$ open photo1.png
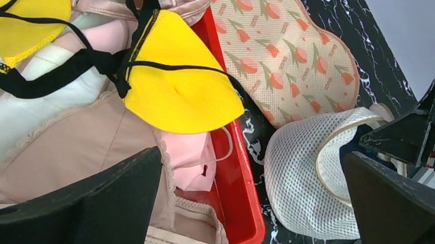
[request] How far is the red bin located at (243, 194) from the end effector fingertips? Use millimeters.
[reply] 237 mm
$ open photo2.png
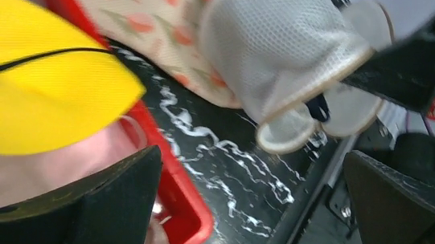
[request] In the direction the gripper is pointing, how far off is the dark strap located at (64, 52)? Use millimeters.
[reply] 121 mm
